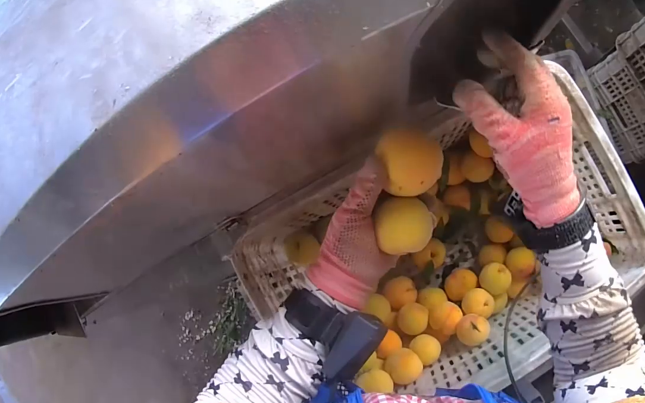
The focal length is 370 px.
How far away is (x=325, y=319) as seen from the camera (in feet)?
1.078

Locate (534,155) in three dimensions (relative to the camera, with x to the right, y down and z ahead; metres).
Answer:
(0.154, -0.033, 0.233)

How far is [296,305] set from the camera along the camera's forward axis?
0.339m

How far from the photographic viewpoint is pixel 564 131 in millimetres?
225

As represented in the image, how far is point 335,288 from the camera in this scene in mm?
335

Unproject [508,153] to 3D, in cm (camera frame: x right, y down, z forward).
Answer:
(13.7, -3.5, 24.5)

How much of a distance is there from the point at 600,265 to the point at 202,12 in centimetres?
35.2

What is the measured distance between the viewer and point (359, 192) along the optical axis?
1.045ft

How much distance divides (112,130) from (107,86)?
28 mm

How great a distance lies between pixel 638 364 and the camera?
0.211 m

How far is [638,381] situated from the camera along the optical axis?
0.628 feet

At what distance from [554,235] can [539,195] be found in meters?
0.039

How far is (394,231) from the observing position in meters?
0.330

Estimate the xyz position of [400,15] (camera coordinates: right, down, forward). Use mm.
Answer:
(42, -107, 187)

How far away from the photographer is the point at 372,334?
304mm
